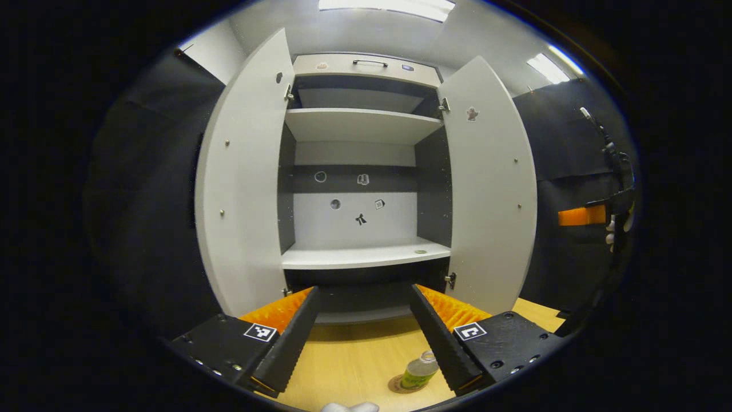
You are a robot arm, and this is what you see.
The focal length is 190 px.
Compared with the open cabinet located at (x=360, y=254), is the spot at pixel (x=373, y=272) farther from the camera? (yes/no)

Yes

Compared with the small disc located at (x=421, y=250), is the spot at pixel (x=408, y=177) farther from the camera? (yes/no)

Yes

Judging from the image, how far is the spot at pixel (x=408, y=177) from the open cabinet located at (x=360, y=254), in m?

0.396

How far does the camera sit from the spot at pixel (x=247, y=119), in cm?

19.5

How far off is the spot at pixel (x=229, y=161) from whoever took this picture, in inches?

6.7

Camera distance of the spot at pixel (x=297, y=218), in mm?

626

